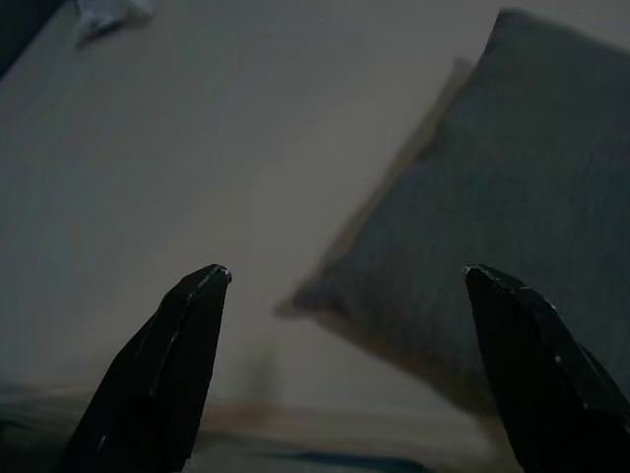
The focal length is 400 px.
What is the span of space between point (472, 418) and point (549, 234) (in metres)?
0.149

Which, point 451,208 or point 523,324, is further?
point 451,208

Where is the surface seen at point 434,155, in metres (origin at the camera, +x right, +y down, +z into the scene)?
(0.095, -0.066, 0.326)

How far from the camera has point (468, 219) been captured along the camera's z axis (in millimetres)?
272

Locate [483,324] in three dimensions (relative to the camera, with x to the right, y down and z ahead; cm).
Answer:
(4.2, 2.2, 10.0)

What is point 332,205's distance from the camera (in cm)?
41.5

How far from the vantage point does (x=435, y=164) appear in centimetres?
31.5

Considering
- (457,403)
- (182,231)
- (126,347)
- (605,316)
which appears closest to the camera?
(126,347)

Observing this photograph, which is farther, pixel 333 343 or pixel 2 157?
pixel 2 157

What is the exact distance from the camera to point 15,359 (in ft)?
1.087

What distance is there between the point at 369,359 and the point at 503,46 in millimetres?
340

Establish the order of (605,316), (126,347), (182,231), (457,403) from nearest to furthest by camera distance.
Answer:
1. (126,347)
2. (605,316)
3. (457,403)
4. (182,231)

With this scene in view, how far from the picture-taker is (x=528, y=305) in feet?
0.272

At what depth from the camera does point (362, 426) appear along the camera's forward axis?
31.4cm

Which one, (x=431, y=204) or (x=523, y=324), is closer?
(x=523, y=324)

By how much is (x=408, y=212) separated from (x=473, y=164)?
0.064 meters

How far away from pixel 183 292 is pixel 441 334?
0.212m

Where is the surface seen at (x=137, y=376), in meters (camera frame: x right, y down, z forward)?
(-0.031, 0.024, 0.068)

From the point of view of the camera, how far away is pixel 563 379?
0.224 feet

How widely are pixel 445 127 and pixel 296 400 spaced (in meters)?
0.260

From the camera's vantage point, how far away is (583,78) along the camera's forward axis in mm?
348

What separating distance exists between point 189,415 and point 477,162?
0.277m

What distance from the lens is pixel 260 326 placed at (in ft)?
1.124
